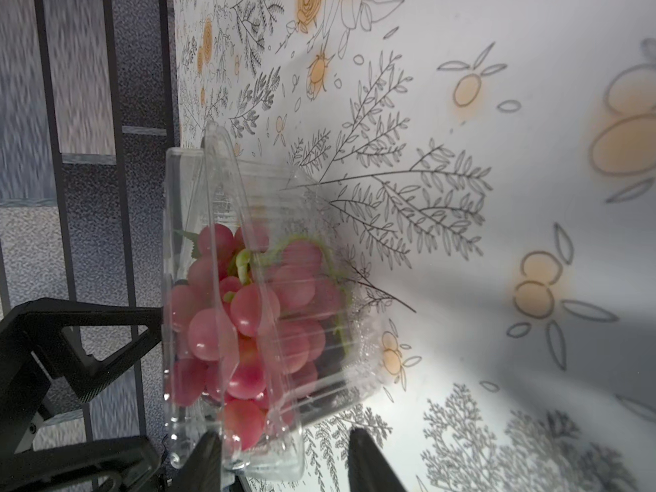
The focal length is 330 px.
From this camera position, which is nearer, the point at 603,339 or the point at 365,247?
the point at 603,339

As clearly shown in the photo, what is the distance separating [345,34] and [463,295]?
0.115 metres

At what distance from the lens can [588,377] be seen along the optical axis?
0.086 meters

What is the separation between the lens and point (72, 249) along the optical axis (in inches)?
19.87

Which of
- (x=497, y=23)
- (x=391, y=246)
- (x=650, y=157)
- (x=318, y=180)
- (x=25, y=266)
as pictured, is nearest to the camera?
(x=650, y=157)

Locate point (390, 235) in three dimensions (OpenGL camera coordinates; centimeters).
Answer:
(2.3, 0.4, -13.7)

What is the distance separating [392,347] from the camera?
139mm

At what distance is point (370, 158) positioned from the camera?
0.472 feet

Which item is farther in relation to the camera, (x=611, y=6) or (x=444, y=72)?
(x=444, y=72)

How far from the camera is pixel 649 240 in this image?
77 mm

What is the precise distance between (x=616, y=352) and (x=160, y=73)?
26.12 inches

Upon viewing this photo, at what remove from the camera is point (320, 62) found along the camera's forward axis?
0.170 m

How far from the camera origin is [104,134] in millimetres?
515

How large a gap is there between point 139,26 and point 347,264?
60.2cm

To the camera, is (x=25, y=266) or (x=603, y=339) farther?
(x=25, y=266)

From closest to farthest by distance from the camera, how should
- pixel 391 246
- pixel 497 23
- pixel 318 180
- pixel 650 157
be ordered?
pixel 650 157 < pixel 497 23 < pixel 391 246 < pixel 318 180

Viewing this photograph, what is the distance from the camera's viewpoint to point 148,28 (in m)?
0.534

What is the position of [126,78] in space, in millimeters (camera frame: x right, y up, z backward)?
(-340, 264, -525)

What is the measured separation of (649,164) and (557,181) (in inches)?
0.62

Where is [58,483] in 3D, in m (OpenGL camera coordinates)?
(-0.088, -0.072, -0.094)

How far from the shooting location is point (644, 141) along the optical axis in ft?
0.253

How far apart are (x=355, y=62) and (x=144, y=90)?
0.542 m
